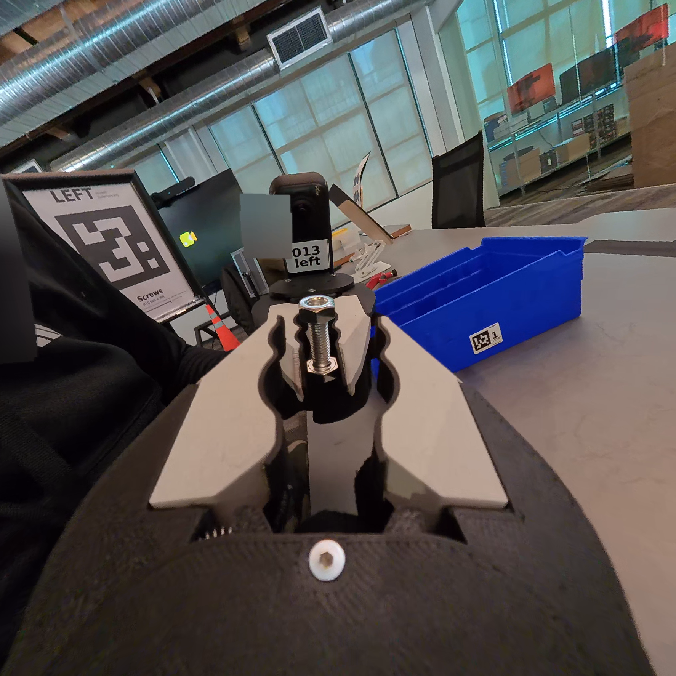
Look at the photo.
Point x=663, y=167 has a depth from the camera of 2.605 meters.
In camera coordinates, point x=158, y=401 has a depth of 0.302 meters.
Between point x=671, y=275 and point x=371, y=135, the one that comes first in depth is point x=671, y=275.
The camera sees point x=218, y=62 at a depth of 3.859 meters.
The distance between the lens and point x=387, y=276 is 1.084 meters.
